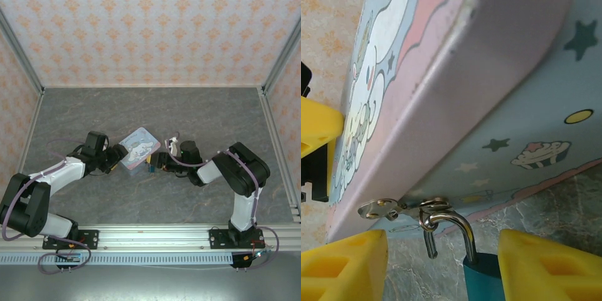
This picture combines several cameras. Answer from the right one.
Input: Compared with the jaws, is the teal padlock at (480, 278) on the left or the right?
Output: Right.
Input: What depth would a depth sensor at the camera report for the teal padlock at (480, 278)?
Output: Roughly 3.6 in.
